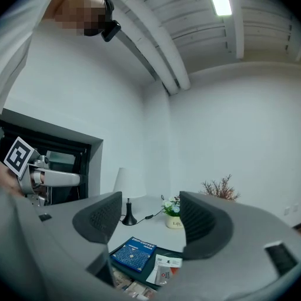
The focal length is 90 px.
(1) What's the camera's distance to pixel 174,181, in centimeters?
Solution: 99.3 cm
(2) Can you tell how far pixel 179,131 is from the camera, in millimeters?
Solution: 1203 mm
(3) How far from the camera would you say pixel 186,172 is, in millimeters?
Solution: 1063 mm
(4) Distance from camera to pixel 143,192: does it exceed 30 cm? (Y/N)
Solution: Y
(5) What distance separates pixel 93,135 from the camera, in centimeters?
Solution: 63.8 cm
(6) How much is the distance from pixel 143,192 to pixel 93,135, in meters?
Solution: 0.582 m
